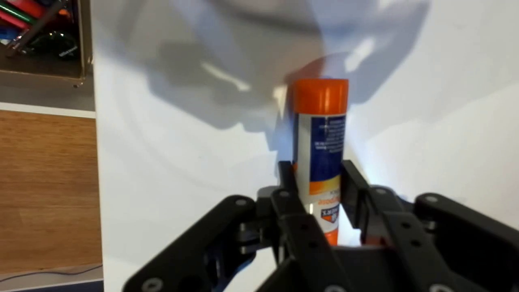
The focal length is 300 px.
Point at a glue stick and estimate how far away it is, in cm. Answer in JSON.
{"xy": [324, 138], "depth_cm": 14.8}
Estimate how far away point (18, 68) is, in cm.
40.7
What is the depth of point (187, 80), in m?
0.153
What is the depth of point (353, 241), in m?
0.235
